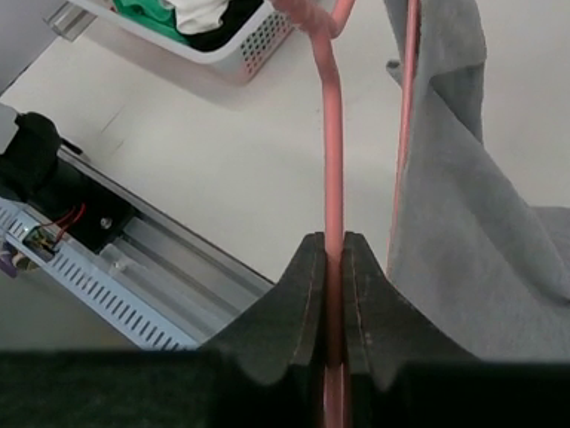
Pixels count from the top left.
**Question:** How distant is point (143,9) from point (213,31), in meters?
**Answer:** 0.118

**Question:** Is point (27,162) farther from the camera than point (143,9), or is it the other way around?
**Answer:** point (143,9)

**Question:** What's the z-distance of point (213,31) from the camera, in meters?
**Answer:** 0.679

